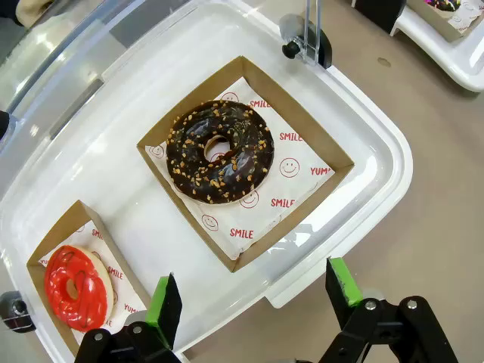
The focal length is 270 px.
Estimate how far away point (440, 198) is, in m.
0.220
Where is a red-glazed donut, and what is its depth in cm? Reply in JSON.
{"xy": [85, 313], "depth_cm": 22.1}
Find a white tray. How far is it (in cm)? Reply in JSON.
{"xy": [91, 164], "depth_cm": 27.7}
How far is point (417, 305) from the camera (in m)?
0.083
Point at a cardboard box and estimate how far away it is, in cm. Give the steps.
Pixel: (305, 125)
Opposite edges: (185, 96), (297, 223)
Apparent size = sqrt((297 - 185)^2 + (223 - 96)^2) = 169 px
True size: about 14.9 cm
Depth = focal length * true size / apparent size = 270 * 14.9 / 169 = 23.8 cm
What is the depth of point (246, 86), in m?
0.256
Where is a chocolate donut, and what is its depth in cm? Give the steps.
Pixel: (222, 181)
Opposite edges: (166, 152), (273, 152)
Apparent size = 273 - 166 = 107 px
True size: about 8.9 cm
Depth = focal length * true size / apparent size = 270 * 8.9 / 107 = 22.5 cm
